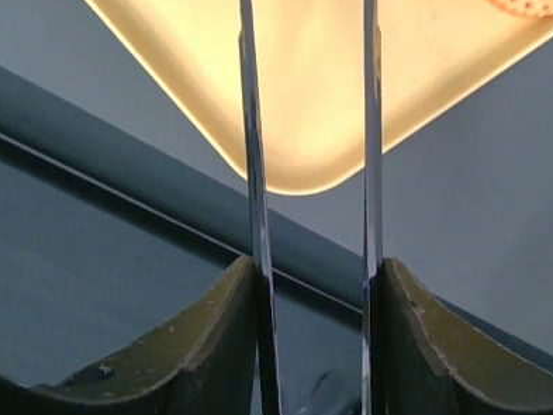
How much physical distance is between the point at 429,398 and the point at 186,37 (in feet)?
0.620

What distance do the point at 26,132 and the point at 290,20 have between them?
0.437 feet

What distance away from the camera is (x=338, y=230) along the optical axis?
26.7 centimetres

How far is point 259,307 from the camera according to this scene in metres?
0.133

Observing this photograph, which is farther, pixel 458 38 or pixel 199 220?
pixel 199 220

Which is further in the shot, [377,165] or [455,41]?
[377,165]

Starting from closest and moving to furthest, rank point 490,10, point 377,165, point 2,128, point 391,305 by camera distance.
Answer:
point 391,305
point 490,10
point 377,165
point 2,128

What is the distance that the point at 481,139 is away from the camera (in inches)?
9.50

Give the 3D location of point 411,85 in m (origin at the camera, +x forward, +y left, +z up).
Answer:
(0.230, -0.058, 0.052)

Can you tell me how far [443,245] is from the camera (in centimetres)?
26.7

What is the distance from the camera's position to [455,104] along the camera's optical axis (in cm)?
23.5

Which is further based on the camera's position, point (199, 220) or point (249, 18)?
point (199, 220)

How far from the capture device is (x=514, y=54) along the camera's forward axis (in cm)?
21.2

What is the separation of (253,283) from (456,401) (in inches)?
2.79

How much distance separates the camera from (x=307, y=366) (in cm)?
29.7

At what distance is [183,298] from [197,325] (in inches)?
7.65

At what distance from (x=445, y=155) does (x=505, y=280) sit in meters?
0.079

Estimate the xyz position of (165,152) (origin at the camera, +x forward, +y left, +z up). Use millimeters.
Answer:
(260, 51, 25)

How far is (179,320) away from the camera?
10.0cm

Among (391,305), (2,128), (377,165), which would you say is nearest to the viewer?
(391,305)

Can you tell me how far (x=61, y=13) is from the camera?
0.756 feet

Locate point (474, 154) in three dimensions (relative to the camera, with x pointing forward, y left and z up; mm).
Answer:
(244, -91, 24)

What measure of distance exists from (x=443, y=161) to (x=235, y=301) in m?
0.166
